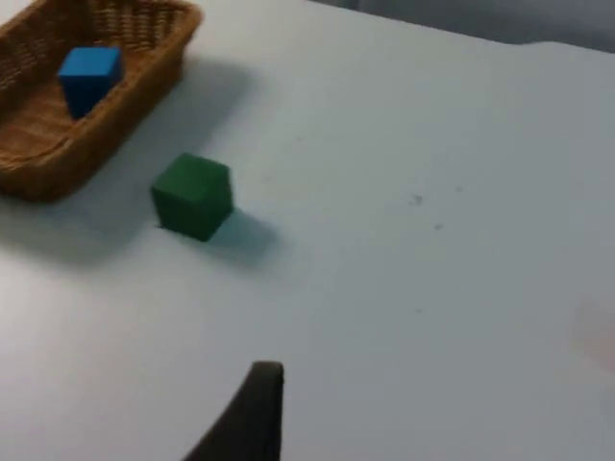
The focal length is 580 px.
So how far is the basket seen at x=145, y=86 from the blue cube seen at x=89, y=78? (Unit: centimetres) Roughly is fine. 5
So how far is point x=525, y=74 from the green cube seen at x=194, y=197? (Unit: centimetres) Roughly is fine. 43
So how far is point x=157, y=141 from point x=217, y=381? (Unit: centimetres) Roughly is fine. 29
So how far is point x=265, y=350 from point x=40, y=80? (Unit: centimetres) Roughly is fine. 44
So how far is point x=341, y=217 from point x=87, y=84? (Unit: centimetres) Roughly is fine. 28
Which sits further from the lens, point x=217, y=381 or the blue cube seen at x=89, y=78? blue cube seen at x=89, y=78
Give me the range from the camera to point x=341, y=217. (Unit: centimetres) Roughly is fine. 54
